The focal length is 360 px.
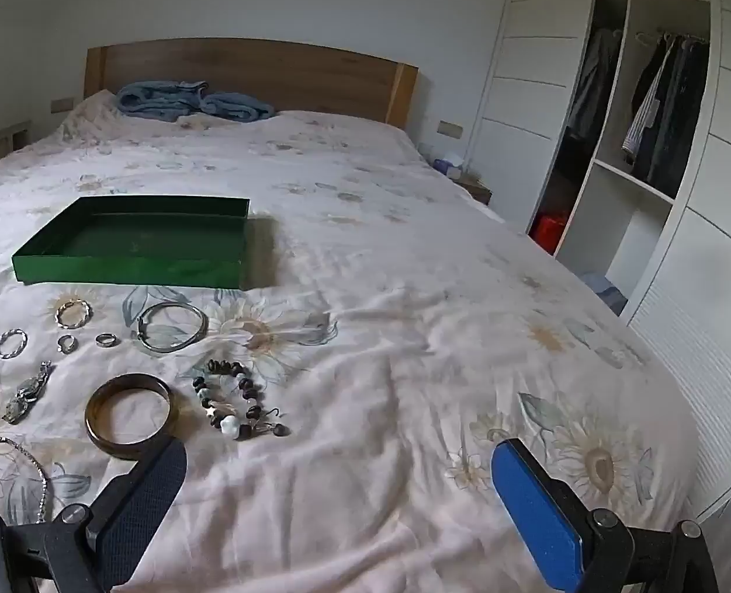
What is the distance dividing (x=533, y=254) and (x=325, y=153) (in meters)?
0.765

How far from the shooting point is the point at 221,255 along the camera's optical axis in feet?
1.416

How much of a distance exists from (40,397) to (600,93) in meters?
2.052

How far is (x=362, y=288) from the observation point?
0.434 meters

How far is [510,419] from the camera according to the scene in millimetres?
303

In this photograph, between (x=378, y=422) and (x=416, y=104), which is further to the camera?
(x=416, y=104)

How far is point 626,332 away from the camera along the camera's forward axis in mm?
547

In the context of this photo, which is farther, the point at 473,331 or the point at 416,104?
the point at 416,104

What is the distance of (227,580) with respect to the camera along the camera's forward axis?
144mm

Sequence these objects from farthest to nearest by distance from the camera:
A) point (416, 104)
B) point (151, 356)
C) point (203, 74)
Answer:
point (416, 104)
point (203, 74)
point (151, 356)

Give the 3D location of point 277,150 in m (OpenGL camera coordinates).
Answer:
(-0.278, 0.481, -1.086)

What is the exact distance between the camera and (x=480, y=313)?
17.82 inches

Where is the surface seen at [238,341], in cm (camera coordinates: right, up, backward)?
(-11.4, -3.9, -30.9)

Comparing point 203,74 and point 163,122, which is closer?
point 163,122

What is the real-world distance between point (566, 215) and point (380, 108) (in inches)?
45.63

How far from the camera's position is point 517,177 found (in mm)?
1749

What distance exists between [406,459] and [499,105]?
2196 millimetres

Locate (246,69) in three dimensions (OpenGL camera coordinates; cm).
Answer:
(-59.0, 121.9, -155.2)

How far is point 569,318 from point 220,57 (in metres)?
1.939

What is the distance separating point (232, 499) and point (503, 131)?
2.180 metres

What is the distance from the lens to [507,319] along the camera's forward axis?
0.456m

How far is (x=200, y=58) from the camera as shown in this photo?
1.450 metres

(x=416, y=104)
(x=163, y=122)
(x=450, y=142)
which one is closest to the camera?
(x=163, y=122)
